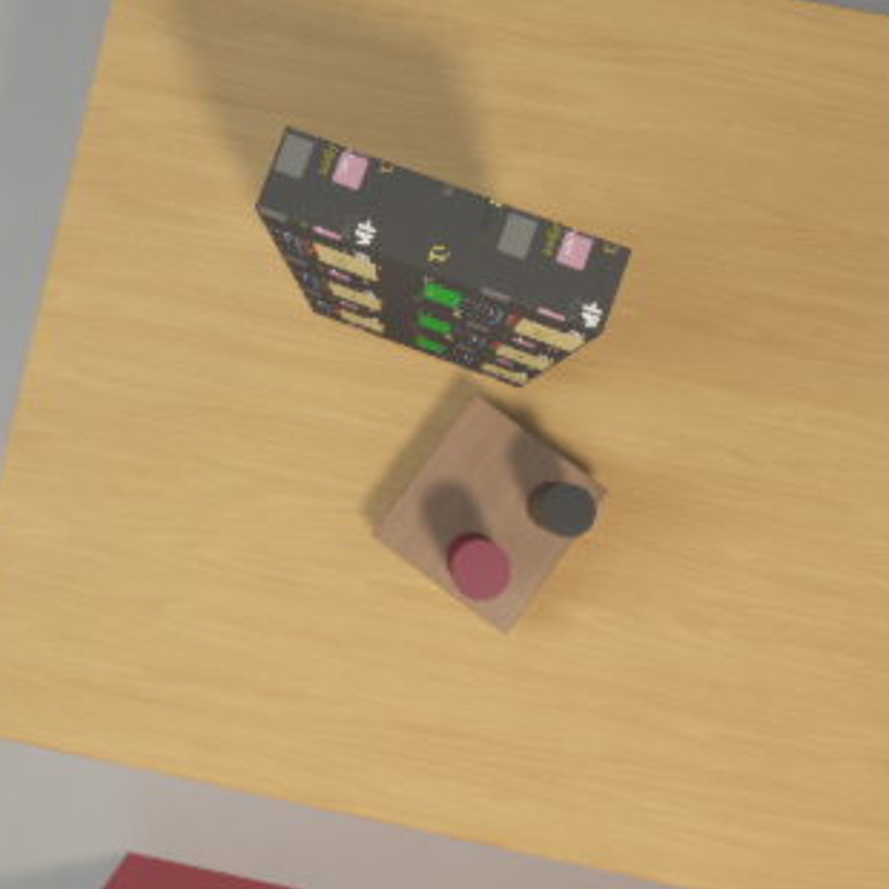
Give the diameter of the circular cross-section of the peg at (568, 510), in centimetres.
2.5cm
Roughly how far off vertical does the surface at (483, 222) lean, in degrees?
90°
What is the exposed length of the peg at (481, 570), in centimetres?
6.3cm
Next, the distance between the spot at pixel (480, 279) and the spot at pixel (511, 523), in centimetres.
23.3cm
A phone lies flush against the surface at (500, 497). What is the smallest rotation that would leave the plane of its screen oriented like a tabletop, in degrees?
0°
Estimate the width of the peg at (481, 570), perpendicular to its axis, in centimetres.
2.8cm
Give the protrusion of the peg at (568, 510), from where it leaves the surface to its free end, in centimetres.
6.1cm
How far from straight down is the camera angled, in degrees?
3°
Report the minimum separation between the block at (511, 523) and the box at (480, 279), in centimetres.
1.4cm
